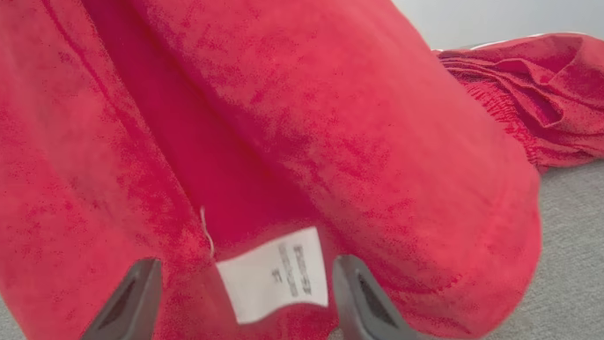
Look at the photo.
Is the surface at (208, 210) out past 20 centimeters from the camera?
Nope.
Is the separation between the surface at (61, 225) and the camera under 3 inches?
Nope.
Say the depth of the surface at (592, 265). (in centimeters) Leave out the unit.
19.0
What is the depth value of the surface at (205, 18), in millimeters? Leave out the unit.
120
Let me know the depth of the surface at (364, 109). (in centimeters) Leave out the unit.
12.1
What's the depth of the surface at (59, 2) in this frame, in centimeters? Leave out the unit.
12.2
